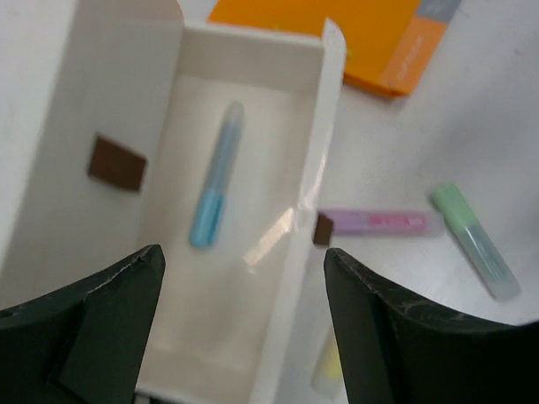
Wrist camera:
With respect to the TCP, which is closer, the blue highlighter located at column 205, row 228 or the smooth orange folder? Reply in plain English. In the comparison of the blue highlighter and the smooth orange folder, the gripper's nearest is the blue highlighter.
